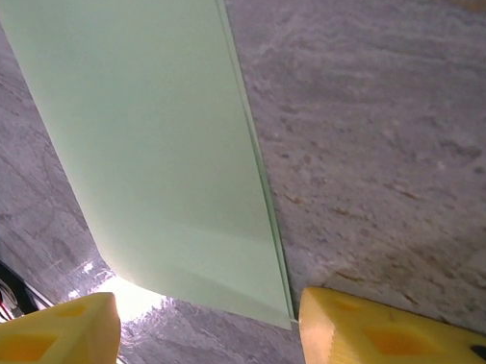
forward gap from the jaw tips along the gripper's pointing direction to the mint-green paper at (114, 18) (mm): 34
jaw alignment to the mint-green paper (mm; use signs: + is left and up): (25, 65)
